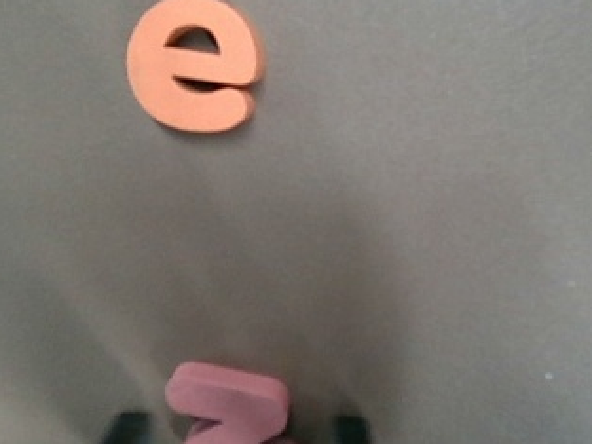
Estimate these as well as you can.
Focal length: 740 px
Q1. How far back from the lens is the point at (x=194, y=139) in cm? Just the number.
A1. 14.7

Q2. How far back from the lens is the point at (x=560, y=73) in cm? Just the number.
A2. 13.8

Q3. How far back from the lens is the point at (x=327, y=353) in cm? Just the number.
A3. 15.4

